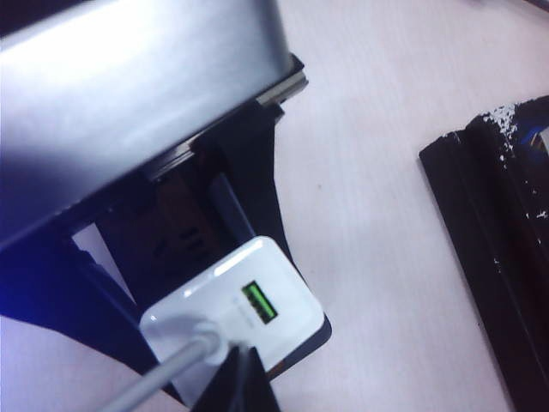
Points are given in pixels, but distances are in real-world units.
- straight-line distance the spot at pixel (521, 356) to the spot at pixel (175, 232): 17.9 cm
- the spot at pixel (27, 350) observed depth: 19.7 cm
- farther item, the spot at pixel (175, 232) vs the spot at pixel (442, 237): The spot at pixel (442, 237)
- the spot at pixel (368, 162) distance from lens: 23.3 cm
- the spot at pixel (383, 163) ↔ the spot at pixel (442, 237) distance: 5.4 cm
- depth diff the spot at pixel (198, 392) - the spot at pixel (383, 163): -13.4 cm
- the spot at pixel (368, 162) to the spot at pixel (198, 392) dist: 16.9 cm
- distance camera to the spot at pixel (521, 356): 19.3 cm
